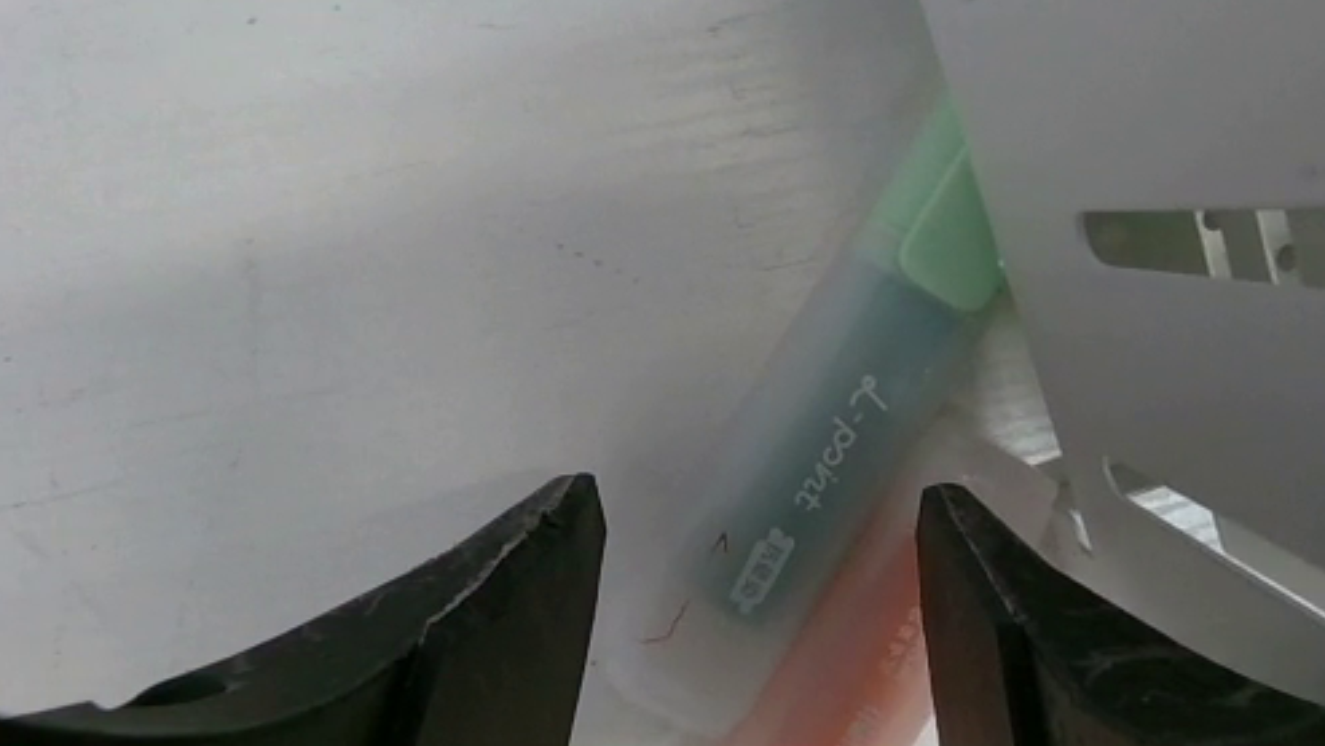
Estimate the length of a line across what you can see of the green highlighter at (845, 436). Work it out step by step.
Real size ~ 2.4 cm
Edge pixels: (761, 382), (896, 469)
Size in pixels = sqrt((896 - 761)**2 + (469 - 382)**2) = 161 px
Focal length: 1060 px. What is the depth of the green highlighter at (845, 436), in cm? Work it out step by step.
Depth = focal length * real size / size in pixels = 1060 * 2.4 / 161 = 15.8 cm
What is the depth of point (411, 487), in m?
0.157
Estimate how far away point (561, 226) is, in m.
0.153
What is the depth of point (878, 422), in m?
0.159
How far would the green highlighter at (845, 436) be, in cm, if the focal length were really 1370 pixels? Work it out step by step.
Depth = focal length * real size / size in pixels = 1370 * 2.4 / 161 = 20.4 cm
